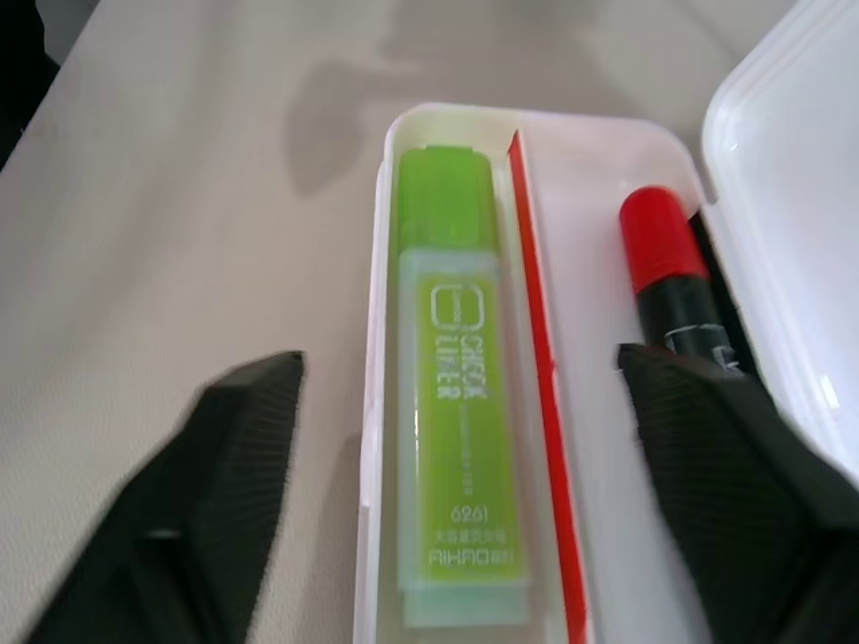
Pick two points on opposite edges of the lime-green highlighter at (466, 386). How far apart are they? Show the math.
Actual size ≈ 2.1 cm
Edges: (399, 388), (505, 385)
Apparent size = √((505 − 399)² + (388 − 385)²) = 106 px
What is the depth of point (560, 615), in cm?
9.1
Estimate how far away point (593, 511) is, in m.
0.11
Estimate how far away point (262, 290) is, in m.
0.13
